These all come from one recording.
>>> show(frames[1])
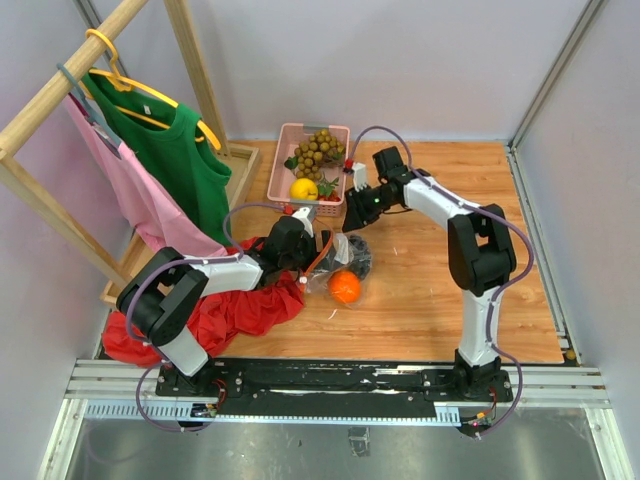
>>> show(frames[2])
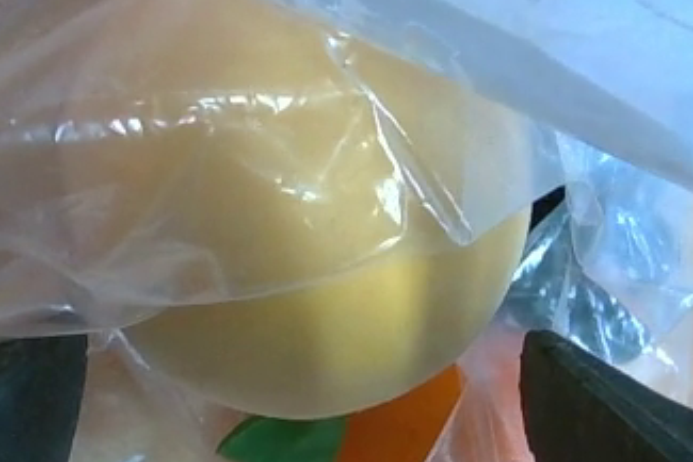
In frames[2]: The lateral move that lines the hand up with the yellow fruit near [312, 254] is 2 millimetres right.
